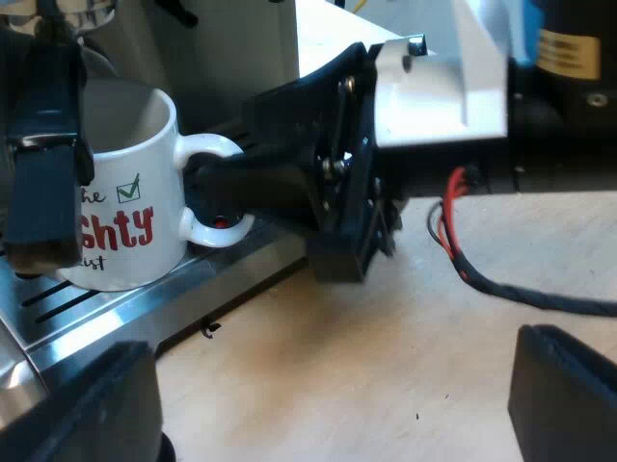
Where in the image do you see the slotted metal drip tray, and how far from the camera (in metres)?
[116, 313], 0.328 metres

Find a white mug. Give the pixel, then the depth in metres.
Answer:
(125,221), 0.305 metres

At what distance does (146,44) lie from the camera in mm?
378

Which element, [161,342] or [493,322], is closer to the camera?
[161,342]

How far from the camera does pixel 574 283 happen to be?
45.7 cm

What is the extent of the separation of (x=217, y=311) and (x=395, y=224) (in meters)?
0.184

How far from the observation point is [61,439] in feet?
0.262

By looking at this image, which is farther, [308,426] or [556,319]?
[556,319]

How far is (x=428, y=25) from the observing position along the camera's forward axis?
1.442 metres

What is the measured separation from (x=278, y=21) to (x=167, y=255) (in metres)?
0.221

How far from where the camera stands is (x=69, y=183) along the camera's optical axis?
0.622 ft

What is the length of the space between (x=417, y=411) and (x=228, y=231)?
16.1 centimetres

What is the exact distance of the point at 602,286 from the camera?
0.456 metres

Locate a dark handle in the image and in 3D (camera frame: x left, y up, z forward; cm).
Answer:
(43, 164), at (9.0, 2.7, 19.5)

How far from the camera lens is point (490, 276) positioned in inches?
17.89

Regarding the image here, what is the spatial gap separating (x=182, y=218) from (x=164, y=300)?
0.049m

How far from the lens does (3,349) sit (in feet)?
1.001

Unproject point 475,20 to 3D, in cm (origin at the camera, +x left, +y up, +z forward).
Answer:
(-5.6, 7.9, 20.7)

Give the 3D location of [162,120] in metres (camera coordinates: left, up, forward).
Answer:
(0.084, 0.069, 0.322)

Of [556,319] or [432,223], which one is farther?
[432,223]
